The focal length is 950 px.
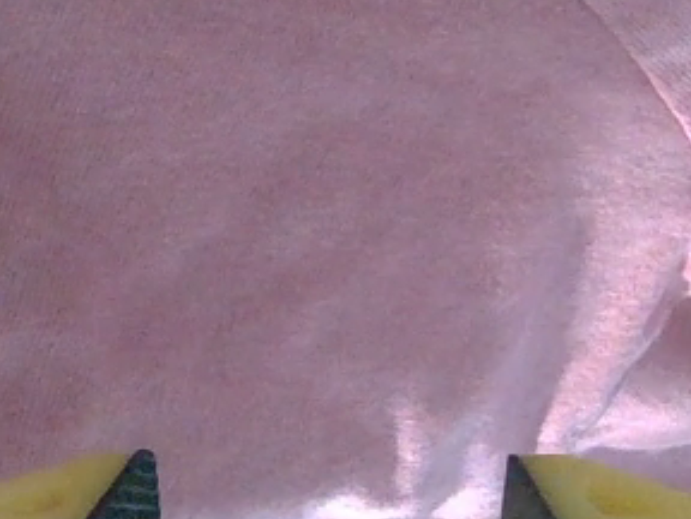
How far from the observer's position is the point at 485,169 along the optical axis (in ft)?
0.439

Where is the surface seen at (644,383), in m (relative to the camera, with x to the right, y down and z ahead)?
(0.060, 0.024, 0.195)

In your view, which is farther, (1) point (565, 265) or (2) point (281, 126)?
(1) point (565, 265)

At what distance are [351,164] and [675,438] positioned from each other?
0.422ft

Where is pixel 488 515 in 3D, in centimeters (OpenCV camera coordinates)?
(2.8, 5.0, 19.4)

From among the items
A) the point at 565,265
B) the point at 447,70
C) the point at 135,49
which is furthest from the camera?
the point at 565,265

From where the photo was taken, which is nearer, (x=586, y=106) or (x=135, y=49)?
(x=135, y=49)

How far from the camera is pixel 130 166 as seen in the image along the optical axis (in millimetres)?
108

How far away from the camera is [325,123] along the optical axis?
0.118 meters

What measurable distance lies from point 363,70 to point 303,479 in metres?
0.068

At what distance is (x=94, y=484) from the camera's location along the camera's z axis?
0.278 feet

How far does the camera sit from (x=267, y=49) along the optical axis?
10.8cm

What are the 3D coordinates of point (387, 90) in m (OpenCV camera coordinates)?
(0.005, -0.022, 0.118)

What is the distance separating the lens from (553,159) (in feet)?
0.455

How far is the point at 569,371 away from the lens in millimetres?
177

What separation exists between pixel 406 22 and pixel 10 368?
64 mm

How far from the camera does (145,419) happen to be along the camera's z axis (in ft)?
0.421

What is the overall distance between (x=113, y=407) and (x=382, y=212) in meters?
0.044

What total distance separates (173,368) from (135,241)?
0.070ft

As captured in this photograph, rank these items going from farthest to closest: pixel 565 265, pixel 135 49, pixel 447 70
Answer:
pixel 565 265 > pixel 447 70 > pixel 135 49

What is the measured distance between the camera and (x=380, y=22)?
112 millimetres

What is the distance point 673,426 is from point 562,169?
0.304 feet

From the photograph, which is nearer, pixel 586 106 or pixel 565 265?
pixel 586 106
